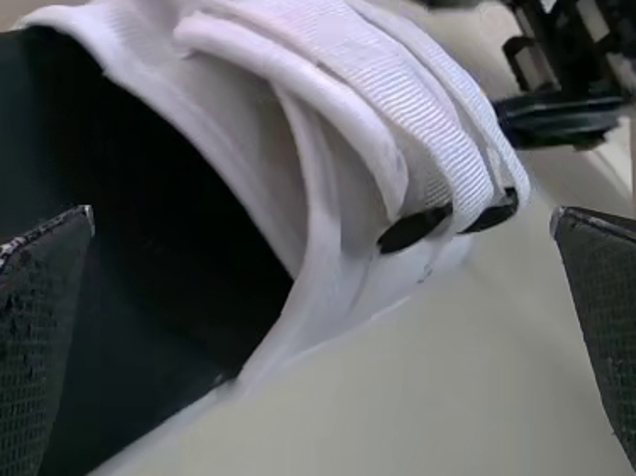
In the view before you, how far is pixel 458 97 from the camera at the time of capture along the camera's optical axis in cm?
14.5

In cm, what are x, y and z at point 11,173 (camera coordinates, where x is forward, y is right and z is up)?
(12.2, -5.8, 1.2)

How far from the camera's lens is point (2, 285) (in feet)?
0.232

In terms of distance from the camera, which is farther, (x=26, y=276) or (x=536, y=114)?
(x=536, y=114)

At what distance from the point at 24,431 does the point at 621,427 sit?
0.239 feet

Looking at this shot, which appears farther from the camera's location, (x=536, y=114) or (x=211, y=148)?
(x=536, y=114)

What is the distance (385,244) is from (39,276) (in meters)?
0.070

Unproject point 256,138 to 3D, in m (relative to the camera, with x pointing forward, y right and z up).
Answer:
(0.134, -0.012, 0.020)

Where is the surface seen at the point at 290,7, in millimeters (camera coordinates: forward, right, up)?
(131, -5, 46)

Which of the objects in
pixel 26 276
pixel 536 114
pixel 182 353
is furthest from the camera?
pixel 536 114

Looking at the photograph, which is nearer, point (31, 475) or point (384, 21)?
point (31, 475)

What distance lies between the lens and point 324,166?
0.124 metres

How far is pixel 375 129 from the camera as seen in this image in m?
0.121

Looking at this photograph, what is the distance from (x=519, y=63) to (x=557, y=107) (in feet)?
0.171

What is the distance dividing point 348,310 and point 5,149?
0.075 meters

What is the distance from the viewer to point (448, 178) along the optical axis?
0.131 metres

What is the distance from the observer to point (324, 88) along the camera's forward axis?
0.119 m

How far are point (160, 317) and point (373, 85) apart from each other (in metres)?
0.060

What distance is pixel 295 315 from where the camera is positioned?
0.124m

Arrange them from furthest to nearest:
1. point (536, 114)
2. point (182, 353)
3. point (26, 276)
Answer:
point (536, 114), point (182, 353), point (26, 276)

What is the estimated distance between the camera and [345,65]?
12.5 cm

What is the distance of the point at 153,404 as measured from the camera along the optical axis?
0.382 feet

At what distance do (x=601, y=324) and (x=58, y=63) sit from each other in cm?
11.4
